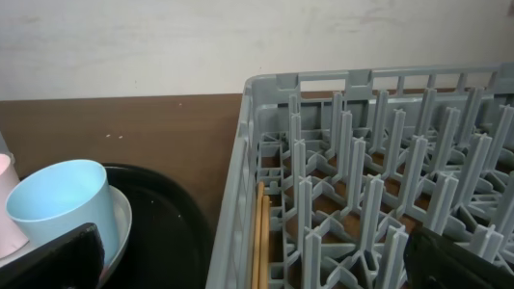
Operator: What lateral offset separates the blue cup from the gripper's fingertips in inches? No need to be exact. Say it as you would aloud.
Robot: seven inches left
Operator: I need the approach-axis distance from the fingertips to the blue cup. In inches, please. No need to be exact. Say it as you would aloud.
Robot: six inches
